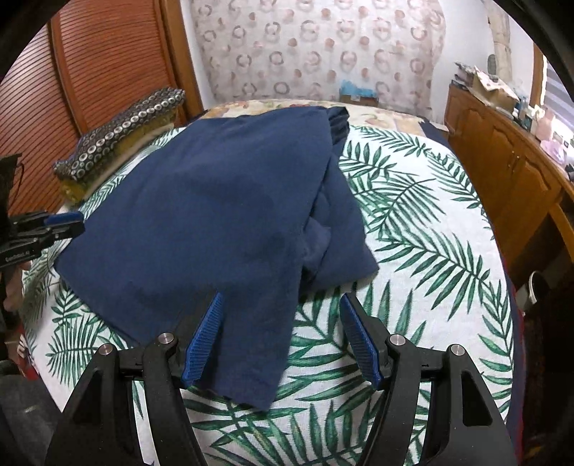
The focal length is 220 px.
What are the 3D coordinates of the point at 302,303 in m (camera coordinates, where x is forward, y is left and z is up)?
(0.132, -0.014, -0.040)

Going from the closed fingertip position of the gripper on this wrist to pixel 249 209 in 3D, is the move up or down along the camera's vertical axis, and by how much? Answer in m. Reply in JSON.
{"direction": "up", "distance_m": 0.057}

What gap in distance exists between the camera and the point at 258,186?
16.3cm

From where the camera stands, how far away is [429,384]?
0.279 ft

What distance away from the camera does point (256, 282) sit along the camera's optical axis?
0.13 meters

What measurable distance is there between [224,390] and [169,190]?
18.1cm

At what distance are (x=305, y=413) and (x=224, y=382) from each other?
0.154 ft

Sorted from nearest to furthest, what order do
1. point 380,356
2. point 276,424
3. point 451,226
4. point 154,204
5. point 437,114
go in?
point 380,356 < point 276,424 < point 451,226 < point 154,204 < point 437,114

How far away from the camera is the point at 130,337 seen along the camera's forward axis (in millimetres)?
119

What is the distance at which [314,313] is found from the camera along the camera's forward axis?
12.7 cm

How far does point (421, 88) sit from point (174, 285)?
2199mm

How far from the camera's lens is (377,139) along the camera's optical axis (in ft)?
0.86

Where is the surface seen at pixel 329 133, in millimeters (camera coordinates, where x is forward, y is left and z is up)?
(206, -51, 108)

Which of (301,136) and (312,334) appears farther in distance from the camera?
(301,136)

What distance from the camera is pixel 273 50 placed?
1446 millimetres

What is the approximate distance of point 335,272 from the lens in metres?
0.13

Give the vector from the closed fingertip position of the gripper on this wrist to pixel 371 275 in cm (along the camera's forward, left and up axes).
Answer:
(0.9, -6.0, 1.1)

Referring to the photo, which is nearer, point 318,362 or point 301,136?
point 318,362

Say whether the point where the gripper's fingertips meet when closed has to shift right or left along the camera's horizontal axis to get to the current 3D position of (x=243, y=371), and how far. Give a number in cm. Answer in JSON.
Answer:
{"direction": "left", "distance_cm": 2.1}

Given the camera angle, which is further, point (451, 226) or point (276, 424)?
point (451, 226)

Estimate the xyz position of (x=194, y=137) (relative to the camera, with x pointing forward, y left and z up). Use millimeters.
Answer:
(293, 129, 152)

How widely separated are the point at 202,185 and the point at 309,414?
189 mm

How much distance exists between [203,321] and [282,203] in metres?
0.09

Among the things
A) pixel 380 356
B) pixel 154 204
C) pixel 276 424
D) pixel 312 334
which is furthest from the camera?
pixel 154 204

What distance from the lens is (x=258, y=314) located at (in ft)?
0.39

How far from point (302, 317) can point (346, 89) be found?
1.99m

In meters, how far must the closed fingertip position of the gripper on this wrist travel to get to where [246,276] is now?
0.03
